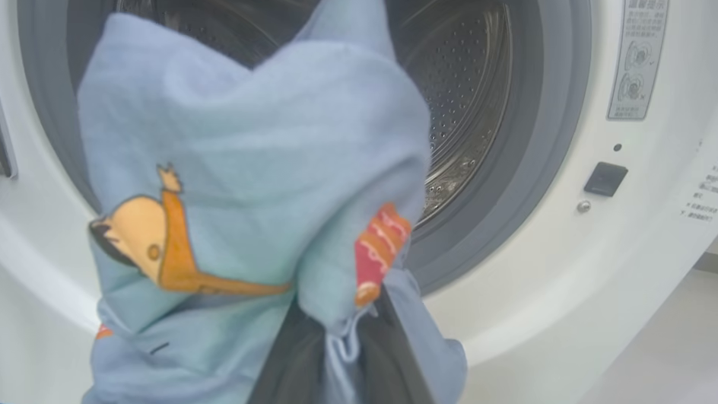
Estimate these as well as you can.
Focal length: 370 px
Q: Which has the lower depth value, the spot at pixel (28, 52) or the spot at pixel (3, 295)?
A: the spot at pixel (28, 52)
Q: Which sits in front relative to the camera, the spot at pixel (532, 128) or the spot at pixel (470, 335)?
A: the spot at pixel (532, 128)
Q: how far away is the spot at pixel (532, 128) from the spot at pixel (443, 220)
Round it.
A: ~10 centimetres
